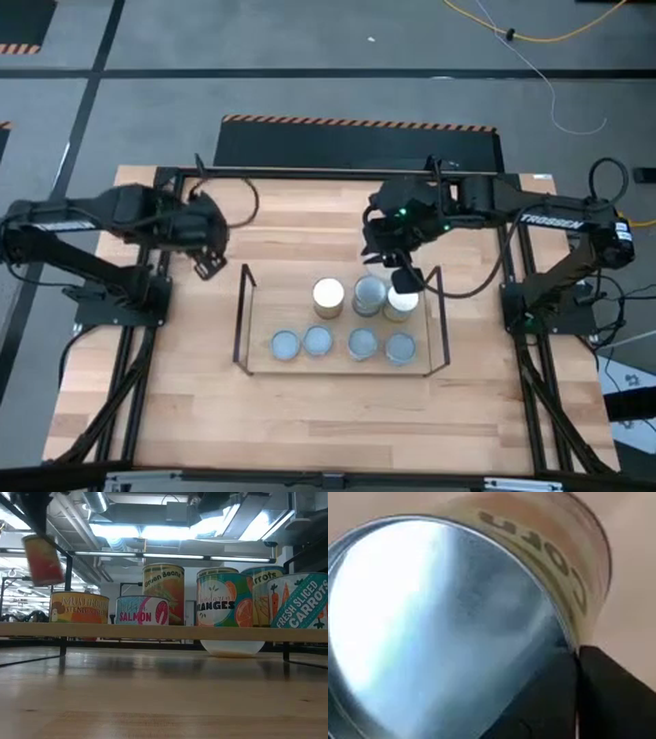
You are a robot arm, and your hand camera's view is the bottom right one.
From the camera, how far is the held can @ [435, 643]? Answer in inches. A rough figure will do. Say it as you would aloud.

Five inches

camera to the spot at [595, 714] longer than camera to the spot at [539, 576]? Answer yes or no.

No

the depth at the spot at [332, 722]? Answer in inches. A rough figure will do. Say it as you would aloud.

Five inches

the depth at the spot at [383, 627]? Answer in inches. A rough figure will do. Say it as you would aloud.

Five inches

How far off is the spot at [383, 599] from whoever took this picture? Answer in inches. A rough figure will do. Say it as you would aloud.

Five inches

